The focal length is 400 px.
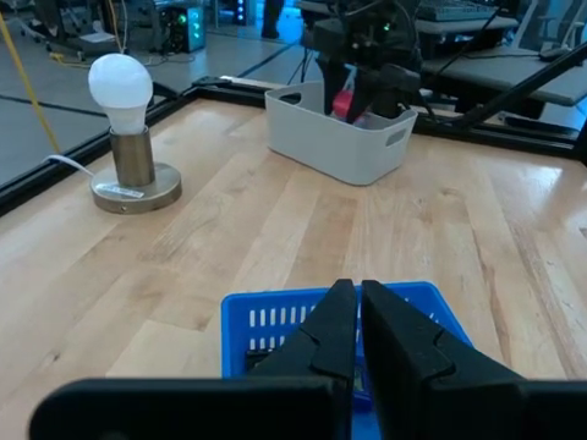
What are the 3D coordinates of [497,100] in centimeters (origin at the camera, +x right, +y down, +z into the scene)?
(38.1, -22.3, 71.7)

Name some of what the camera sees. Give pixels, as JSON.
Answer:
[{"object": "basket", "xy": [292, 320]}]

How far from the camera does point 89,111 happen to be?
311.2cm

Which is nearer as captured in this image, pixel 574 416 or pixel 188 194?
pixel 574 416

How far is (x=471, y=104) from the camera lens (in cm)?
92.8

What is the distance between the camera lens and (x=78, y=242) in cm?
39.4

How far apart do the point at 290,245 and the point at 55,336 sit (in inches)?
8.47

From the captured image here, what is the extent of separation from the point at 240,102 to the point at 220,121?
4.53 inches

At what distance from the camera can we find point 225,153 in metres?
0.593

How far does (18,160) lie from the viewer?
2373 millimetres

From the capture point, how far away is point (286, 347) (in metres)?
0.068

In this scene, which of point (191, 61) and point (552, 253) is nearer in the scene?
point (552, 253)

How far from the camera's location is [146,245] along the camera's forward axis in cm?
39.8

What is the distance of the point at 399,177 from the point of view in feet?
1.862

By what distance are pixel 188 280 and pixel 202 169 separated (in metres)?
0.225

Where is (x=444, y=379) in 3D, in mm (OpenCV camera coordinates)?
(22, 23, 56)

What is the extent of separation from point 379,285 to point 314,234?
0.334 m

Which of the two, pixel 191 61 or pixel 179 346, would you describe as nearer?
pixel 179 346
